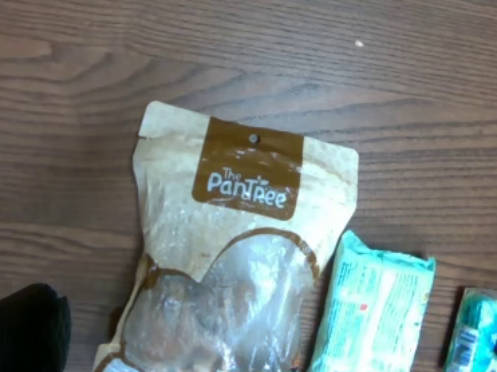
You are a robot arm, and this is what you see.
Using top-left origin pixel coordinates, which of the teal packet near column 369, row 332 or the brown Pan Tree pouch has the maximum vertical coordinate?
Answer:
the teal packet
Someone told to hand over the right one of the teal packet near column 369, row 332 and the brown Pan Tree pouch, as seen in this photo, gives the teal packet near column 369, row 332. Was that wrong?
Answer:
no
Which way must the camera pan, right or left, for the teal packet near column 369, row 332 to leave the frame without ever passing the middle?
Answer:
left
